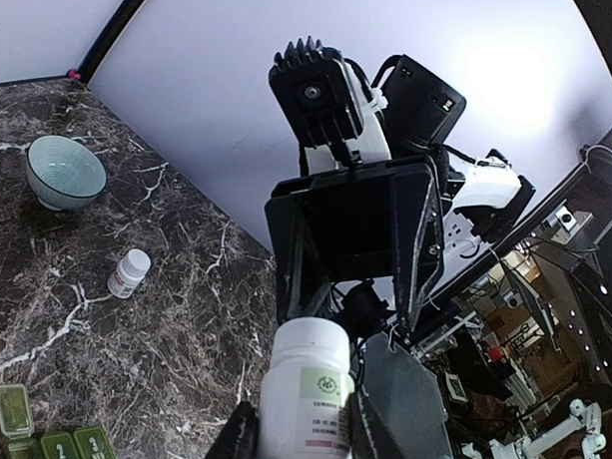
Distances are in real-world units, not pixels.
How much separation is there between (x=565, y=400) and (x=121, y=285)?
9.927 ft

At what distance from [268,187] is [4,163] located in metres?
0.528

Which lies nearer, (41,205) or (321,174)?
(321,174)

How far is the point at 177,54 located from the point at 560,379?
16.390 feet

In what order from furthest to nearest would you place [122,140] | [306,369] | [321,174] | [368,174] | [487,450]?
[487,450], [122,140], [321,174], [368,174], [306,369]

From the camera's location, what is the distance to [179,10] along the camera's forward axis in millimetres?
592

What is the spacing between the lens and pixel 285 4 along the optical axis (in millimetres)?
584

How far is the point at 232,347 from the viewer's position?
1.449 ft

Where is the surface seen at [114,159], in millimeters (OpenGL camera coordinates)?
(-326, 121, -514)

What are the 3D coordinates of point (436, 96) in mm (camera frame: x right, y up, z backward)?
(94, 95, -221)

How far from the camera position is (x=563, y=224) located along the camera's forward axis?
0.711m

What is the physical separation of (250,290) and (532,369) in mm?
4829

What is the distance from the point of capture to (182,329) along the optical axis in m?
0.397

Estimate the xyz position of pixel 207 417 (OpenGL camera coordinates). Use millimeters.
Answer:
(-109, -209, -331)

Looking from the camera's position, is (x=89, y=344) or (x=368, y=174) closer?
(x=368, y=174)

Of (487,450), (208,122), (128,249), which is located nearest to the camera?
(128,249)

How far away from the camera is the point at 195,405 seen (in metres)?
0.331

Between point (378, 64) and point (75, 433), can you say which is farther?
point (378, 64)

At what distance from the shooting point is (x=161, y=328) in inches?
14.63

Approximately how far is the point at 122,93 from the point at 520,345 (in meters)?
5.326

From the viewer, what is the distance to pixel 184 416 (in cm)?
31.0

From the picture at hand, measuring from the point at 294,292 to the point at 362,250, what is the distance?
7.0 cm

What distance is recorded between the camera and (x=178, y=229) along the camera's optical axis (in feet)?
1.755
